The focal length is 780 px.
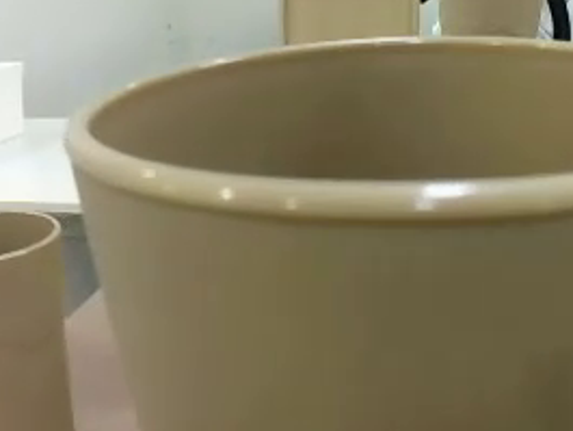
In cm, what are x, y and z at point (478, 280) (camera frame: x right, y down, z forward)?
(1.4, 0.5, 5.5)

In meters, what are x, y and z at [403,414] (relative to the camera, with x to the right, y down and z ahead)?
(0.009, 0.016, 0.061)

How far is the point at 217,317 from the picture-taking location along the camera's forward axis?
6.3 cm

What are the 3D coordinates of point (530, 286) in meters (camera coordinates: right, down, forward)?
(0.018, 0.005, 0.056)

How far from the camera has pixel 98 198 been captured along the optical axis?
0.224 feet

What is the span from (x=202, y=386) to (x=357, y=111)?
6.3 centimetres

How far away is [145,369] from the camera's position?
0.243 ft

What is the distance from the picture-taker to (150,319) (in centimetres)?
6.9

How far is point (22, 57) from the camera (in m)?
2.269

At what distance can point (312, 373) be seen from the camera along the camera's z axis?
0.061 m

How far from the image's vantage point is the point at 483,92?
11.6 centimetres

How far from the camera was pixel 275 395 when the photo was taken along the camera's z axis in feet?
0.210

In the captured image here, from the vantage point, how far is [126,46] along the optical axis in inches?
119.10

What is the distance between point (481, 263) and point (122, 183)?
3.0cm

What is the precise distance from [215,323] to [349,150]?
0.062 meters

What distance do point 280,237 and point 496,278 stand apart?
16 millimetres

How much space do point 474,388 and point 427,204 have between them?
0.016m

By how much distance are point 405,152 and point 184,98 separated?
0.037 metres
